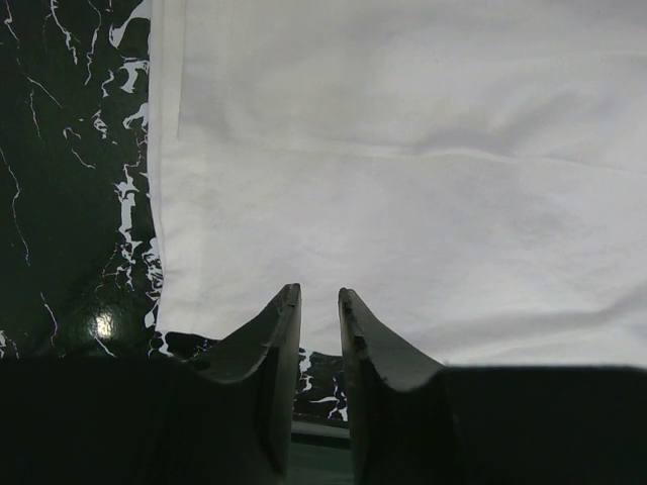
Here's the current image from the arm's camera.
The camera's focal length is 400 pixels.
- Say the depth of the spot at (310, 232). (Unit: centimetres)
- About 22.5 centimetres.
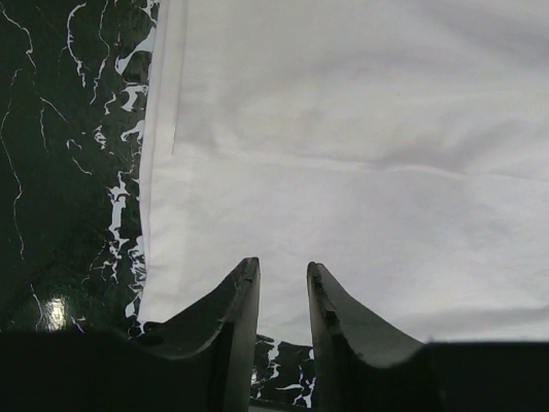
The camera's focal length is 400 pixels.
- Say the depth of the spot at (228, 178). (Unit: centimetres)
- About 23.7 centimetres.
